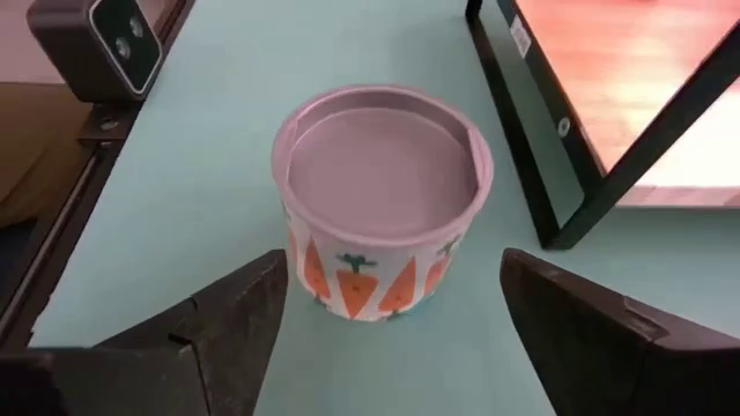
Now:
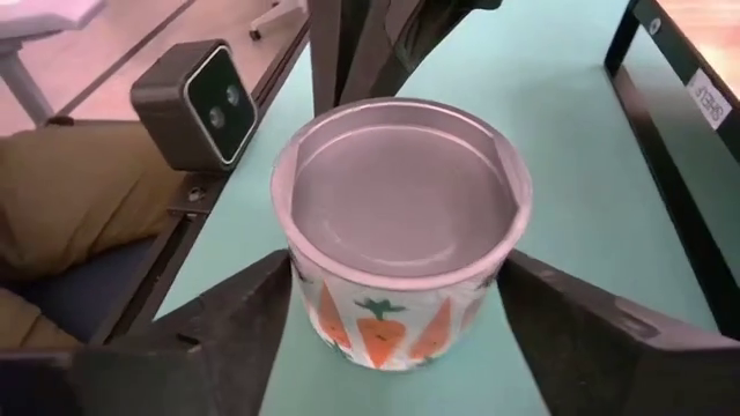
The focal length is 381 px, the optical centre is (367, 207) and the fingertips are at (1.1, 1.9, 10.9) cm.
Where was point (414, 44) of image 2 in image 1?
out of view
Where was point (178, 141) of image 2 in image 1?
[87, 69]
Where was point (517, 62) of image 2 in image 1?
[396, 10]
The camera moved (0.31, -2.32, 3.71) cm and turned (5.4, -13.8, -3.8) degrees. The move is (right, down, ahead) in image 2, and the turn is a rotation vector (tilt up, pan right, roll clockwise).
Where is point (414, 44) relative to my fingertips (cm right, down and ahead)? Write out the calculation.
Match in image 1: out of view, so can't triangulate
Depth ≈ 12.3 cm
Right of the camera = (x − centre x) × depth / focal length = (414 − 367) × 12.3 / 381 = 1.5 cm
Down from the camera = (y − centre y) × depth / focal length = (44 − 207) × 12.3 / 381 = -5.3 cm
Offset = (right, down, depth) − fingertips = (1.5, -5.3, 12.3) − (1.1, 1.9, 10.9) = (0.4, -7.2, 1.4) cm
Would the fingertips close on that exact spot? no
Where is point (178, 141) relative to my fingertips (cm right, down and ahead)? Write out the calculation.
Match in image 1: (87, 69)
Lens distortion: small
Corrected for the turn = (87, 69) rotated by (-5.4, 13.8, 3.8) degrees = (221, 110)
Shift in x = 221 − 178 = 43 px
Pixels from centre = 221 − 367 = -146 px
Depth = (focal length × move right − pixels from centre × move ahead) / shift = (381 × 0.31 − (-146) × 3.71) / 43 = (118.11 − (-541.66)) / 43 = 659.77 / 43 = 15.3 cm
Right of the camera = (x − centre x) × depth / focal length = (178 − 367) × 15.3 / 381 = -7.6 cm
Down from the camera = (y − centre y) × depth / focal length = (141 − 207) × 15.3 / 381 = -2.7 cm
Offset = (right, down, depth) − fingertips = (-7.6, -2.7, 15.3) − (1.1, 1.9, 10.9) = (-8.7, -4.6, 4.4) cm
Would the fingertips close on that exact spot? no
